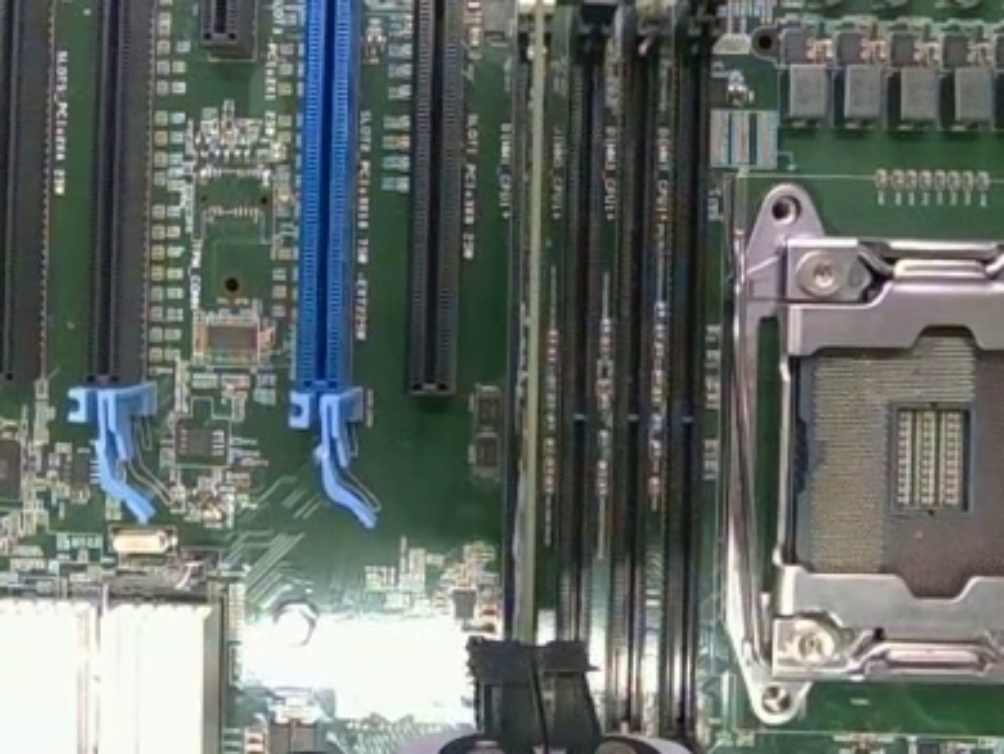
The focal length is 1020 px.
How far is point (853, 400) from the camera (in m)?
0.191
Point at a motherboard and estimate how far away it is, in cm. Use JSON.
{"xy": [536, 176], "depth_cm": 18.3}
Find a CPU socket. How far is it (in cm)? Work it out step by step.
Pixel: (940, 503)
Opposite edges: (942, 680), (953, 242)
Span in pixels = √((953 - 942)² + (680 - 242)²) = 438 px
Real span ≈ 8.2 cm
Distance = focal length · real span / span in pixels = 1020 · 8.2 / 438 = 19.1 cm
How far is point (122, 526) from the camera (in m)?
0.198
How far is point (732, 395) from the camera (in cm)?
19.3
